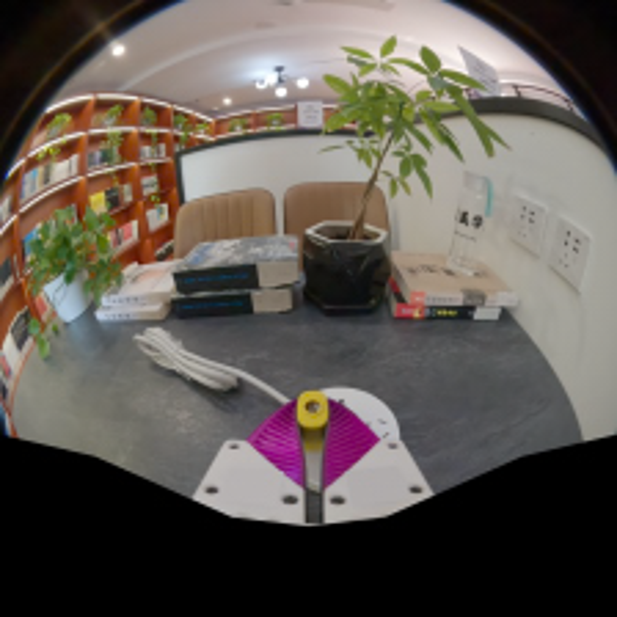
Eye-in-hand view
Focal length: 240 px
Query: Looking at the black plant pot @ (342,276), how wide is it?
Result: 13 cm
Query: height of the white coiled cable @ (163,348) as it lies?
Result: 4 cm
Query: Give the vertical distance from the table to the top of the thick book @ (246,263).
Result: 9 cm
